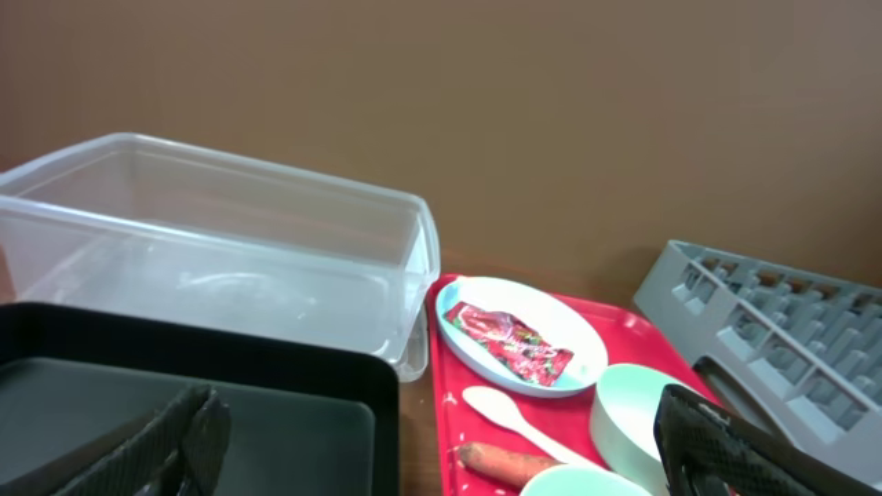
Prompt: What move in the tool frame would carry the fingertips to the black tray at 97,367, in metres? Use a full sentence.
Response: The TCP reaches the black tray at 97,367 after a tool-frame translation of 0.239 metres left, 0.137 metres down and 0.169 metres forward.

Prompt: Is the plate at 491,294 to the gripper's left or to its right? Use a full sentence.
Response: With the gripper as reference, the plate at 491,294 sits to the right.

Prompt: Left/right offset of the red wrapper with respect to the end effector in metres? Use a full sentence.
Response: The left/right gap between the gripper fingers and the red wrapper measures 0.073 metres right.

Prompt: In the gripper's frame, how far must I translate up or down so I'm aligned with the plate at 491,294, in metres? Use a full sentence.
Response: For the arm to point straight at the plate at 491,294, its up/down shift in the gripper's frame is 0.204 metres down.

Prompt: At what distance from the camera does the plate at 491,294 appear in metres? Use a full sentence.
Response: In this image, the depth of the plate at 491,294 is roughly 0.522 metres.

